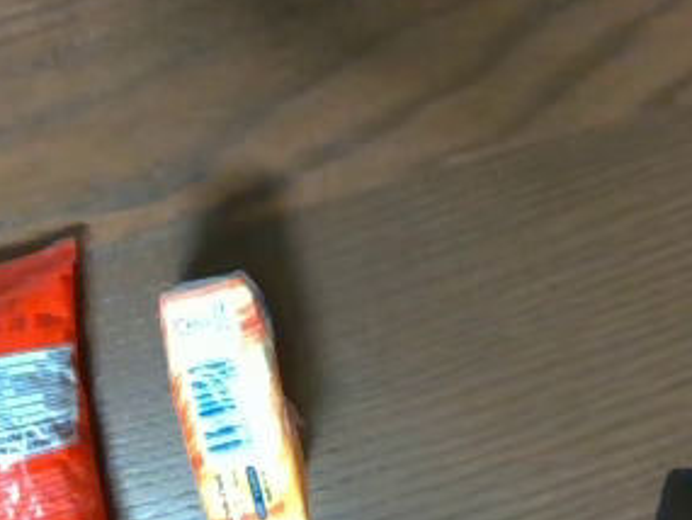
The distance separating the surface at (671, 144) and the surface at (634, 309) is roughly 54 mm.
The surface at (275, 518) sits 210 mm from the camera.
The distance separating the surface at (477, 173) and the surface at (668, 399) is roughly 96 mm.
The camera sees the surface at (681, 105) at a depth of 269 mm.
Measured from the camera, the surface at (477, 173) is 263 mm away.
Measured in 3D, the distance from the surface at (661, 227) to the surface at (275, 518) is 155 mm.
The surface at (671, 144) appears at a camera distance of 269 mm.
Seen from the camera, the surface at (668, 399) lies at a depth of 270 mm.
